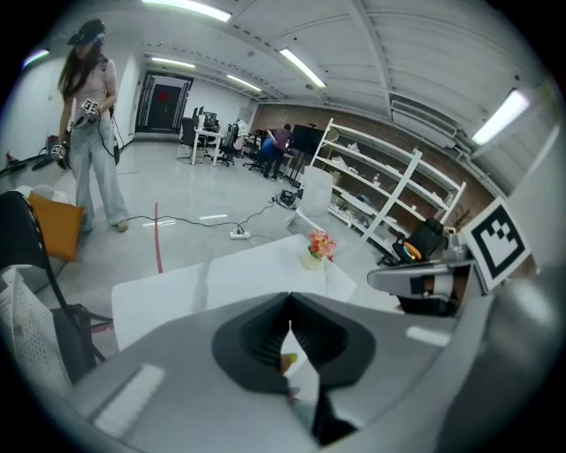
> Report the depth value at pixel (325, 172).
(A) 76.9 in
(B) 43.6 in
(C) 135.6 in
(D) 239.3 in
(B) 43.6 in
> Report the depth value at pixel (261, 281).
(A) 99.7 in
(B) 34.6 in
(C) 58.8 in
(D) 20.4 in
(D) 20.4 in
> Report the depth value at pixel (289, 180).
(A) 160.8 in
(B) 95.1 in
(A) 160.8 in
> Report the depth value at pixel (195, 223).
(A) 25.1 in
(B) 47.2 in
(B) 47.2 in
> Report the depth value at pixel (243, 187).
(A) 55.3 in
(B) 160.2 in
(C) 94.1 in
(C) 94.1 in
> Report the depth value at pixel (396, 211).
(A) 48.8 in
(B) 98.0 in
(B) 98.0 in
